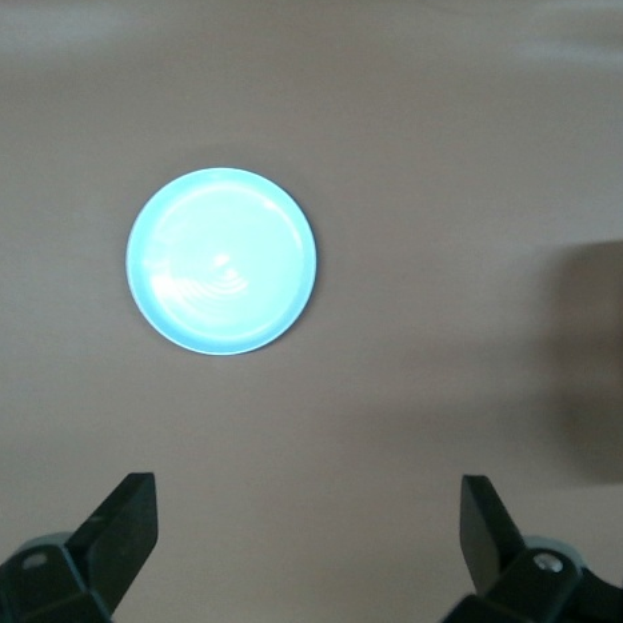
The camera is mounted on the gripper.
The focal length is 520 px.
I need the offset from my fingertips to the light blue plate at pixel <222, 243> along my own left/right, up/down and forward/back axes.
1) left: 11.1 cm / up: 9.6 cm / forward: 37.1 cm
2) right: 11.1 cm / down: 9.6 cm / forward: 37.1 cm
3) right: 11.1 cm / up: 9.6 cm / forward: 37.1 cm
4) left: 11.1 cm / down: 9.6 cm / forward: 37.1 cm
1
